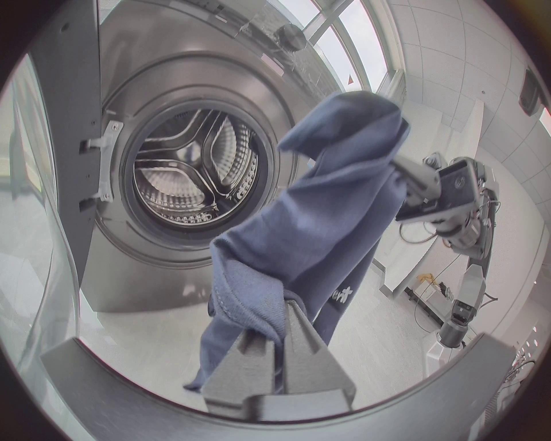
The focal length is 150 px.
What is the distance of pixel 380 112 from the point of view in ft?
0.23

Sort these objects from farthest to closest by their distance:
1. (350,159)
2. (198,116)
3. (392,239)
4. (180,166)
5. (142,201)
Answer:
(392,239) > (180,166) > (198,116) > (142,201) > (350,159)

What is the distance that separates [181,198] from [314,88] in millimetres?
556

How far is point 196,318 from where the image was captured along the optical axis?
0.43 metres

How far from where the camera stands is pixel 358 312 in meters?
0.91

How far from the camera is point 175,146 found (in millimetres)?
399

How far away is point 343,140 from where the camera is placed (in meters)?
0.09

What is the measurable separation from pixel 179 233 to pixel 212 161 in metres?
0.31

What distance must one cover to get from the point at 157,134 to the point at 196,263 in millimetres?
418

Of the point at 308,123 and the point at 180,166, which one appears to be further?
the point at 180,166

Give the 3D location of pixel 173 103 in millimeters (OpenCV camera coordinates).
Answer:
(-152, -175, 158)

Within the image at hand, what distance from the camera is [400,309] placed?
1.24 metres

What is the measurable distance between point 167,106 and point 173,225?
0.885ft

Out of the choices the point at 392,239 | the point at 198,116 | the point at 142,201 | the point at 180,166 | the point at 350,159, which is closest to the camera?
the point at 350,159

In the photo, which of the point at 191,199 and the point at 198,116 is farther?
the point at 191,199

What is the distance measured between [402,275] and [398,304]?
14.33 inches

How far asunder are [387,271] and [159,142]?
260.9 centimetres

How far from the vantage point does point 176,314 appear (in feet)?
1.33

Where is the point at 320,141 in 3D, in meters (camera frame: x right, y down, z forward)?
(0.031, -0.054, 0.094)

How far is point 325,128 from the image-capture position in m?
0.09

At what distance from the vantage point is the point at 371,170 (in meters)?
0.08

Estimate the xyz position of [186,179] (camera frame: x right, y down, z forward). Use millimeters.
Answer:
(-332, -151, 491)

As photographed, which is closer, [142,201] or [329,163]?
[329,163]
